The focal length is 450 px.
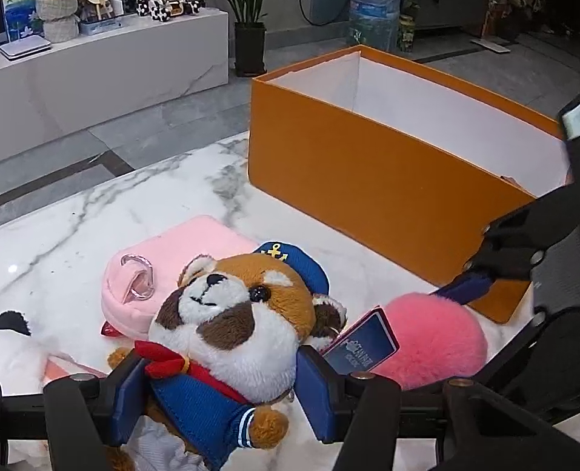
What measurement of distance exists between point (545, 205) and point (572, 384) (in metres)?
0.114

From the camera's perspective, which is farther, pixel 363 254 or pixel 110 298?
pixel 363 254

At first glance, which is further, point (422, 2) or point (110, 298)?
point (422, 2)

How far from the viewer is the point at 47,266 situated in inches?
14.26

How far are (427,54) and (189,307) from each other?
2.648 metres

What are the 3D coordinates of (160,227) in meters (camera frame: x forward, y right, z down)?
(0.417, -0.121, -0.008)

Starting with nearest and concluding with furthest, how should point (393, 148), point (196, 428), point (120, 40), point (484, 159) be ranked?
1. point (196, 428)
2. point (393, 148)
3. point (484, 159)
4. point (120, 40)

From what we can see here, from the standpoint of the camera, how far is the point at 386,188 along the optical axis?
379 mm

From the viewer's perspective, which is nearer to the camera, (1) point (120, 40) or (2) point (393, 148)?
(2) point (393, 148)

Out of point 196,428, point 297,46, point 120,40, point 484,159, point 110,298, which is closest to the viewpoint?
point 196,428

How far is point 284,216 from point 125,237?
0.504 ft

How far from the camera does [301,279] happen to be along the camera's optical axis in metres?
0.180

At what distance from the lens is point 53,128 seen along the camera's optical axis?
131.4 centimetres

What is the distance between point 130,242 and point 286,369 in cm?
29.5

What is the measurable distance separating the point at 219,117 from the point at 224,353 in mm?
1463

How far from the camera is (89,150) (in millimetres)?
1303

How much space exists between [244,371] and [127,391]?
0.134ft

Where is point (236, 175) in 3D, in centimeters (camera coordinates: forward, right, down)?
(49.6, -5.8, -6.6)

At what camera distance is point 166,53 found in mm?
1482

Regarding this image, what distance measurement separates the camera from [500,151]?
49.7 centimetres

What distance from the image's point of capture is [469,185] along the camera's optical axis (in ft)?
1.074

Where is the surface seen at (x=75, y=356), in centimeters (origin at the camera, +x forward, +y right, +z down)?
(29.6, -15.4, 8.9)

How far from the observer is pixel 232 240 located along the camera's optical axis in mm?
346
